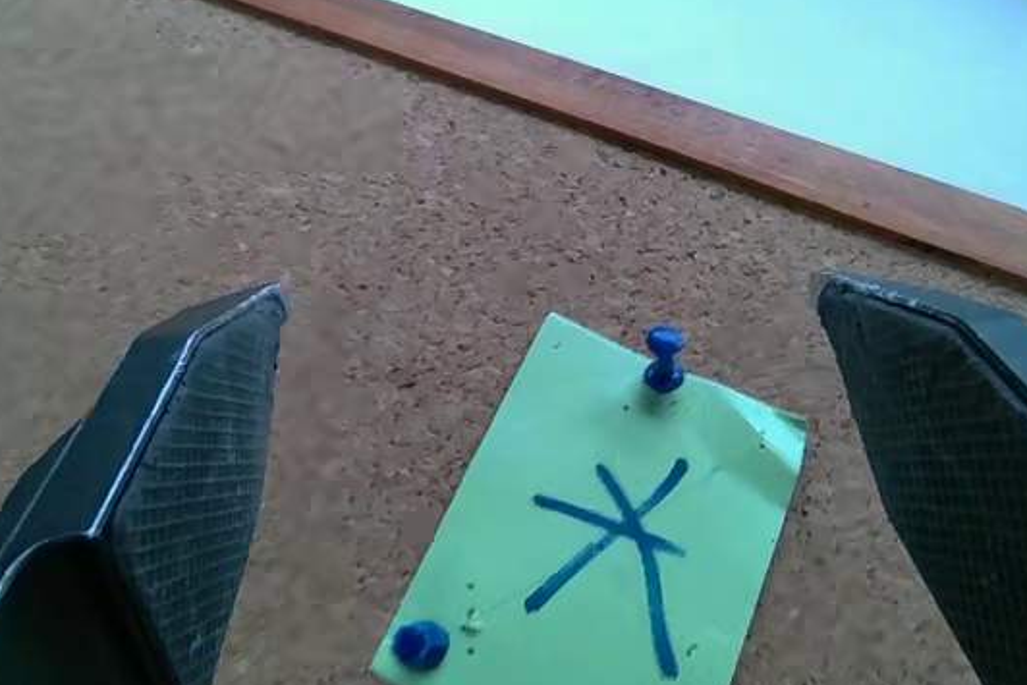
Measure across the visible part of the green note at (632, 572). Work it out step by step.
True size ≈ 5.3 cm
Endpoints: (455, 497), (748, 622)
Apparent size = sqrt((748 - 455)^2 + (622 - 497)^2) = 319 px
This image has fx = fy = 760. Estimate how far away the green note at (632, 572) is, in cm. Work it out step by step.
Distance = focal length * true size / apparent size = 760 * 5.3 / 319 = 12.6 cm
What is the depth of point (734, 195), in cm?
17.1
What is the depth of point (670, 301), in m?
0.157
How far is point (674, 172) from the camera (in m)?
0.175
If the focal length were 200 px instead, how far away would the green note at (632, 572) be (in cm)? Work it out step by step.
Distance = focal length * true size / apparent size = 200 * 5.3 / 319 = 3.3 cm
